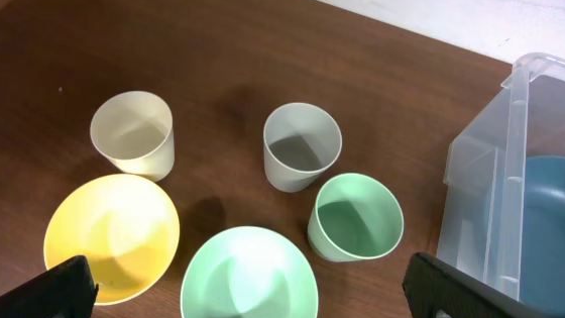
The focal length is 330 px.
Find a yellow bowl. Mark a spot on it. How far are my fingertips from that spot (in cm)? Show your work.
Where the fingertips would meet: at (249, 272), depth: about 9.5 cm
Yellow bowl: at (114, 226), depth: about 34.8 cm
Ahead = object depth - fingertip depth = 34.8 - 9.5 = 25.3 cm
Right of the fingertips: about -14.6 cm
Down from the fingertips: about 4.1 cm
Total distance = sqrt(ahead^2 + right^2 + down^2) = sqrt(25.3^2 + (-14.6)^2 + 4.1^2) = 29.5 cm
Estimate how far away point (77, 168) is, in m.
0.382
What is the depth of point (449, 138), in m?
0.430
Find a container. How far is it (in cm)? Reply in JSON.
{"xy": [522, 128], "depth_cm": 25.8}
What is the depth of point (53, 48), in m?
0.462
